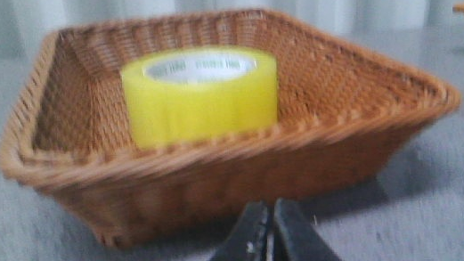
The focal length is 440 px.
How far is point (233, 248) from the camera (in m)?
0.085
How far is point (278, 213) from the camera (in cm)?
10.2
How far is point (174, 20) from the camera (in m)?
0.468
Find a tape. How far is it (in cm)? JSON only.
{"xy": [200, 93], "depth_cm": 26.4}
